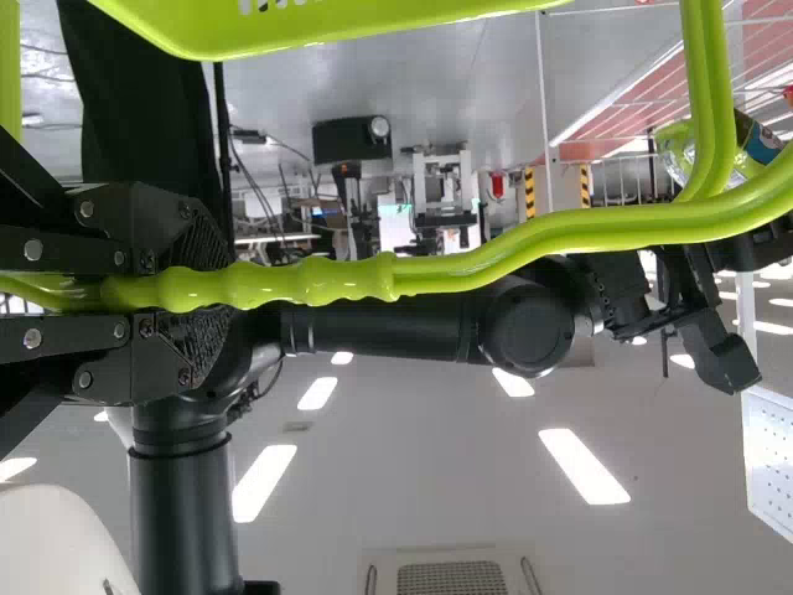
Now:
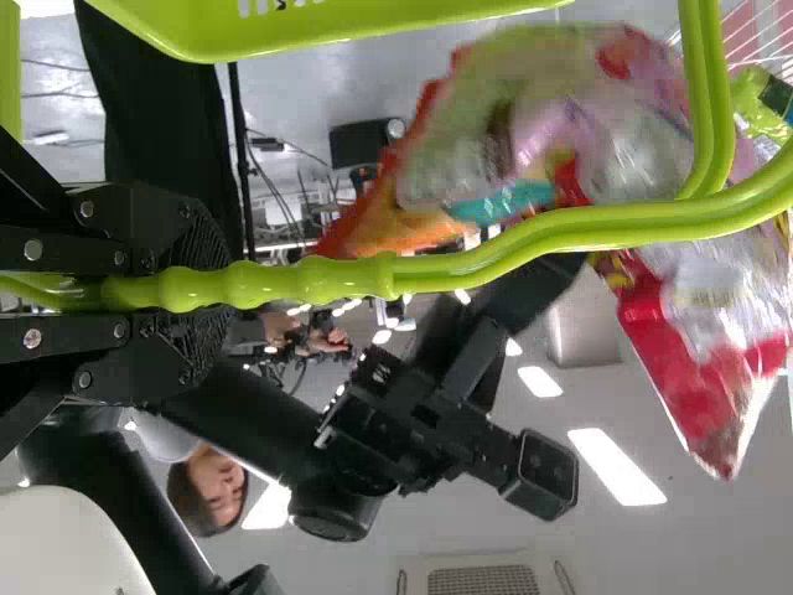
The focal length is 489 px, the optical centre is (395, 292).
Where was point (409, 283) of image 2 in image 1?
moved
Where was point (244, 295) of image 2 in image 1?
moved
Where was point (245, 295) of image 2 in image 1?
moved
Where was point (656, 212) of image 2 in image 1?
moved
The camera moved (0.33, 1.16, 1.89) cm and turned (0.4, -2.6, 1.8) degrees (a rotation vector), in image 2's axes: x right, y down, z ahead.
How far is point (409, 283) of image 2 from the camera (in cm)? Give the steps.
Same point in image 1: it moved, so can't triangulate
Estimated depth: about 12.8 cm
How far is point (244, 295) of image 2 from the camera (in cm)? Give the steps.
Same point in image 1: it moved, so can't triangulate
Estimated depth: about 12.7 cm
